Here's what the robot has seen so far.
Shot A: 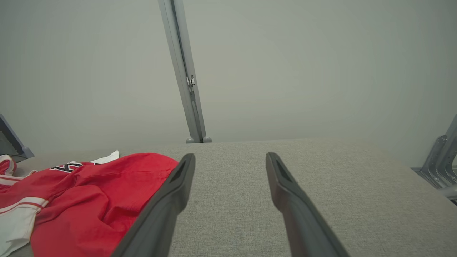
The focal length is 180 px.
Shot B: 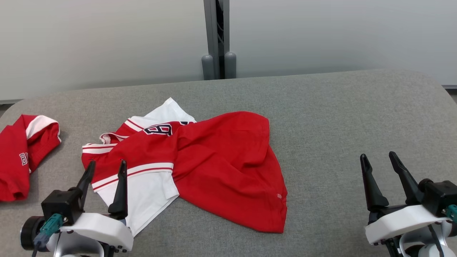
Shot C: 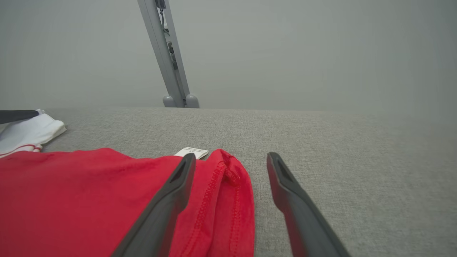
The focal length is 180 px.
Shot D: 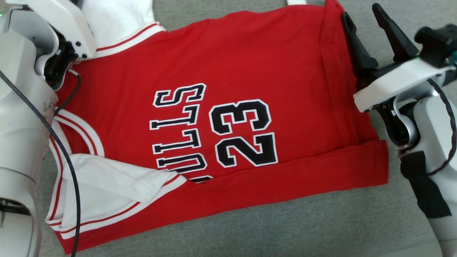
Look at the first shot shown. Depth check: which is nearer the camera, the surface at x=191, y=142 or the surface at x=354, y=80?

The surface at x=354, y=80 sits closer.

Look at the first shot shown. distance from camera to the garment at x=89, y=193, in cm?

29.0cm.

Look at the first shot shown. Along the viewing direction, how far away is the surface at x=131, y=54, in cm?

About 63.9cm.

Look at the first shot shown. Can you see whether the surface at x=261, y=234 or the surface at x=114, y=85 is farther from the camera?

My answer is the surface at x=114, y=85.

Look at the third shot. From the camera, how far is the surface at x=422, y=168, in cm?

The depth is 16.1cm.

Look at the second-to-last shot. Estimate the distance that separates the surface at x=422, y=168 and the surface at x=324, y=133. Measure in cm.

I'd say 9.5cm.

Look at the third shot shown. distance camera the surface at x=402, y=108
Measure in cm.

Around 44.6cm.

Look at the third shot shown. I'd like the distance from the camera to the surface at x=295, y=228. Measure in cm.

I'd say 6.5cm.

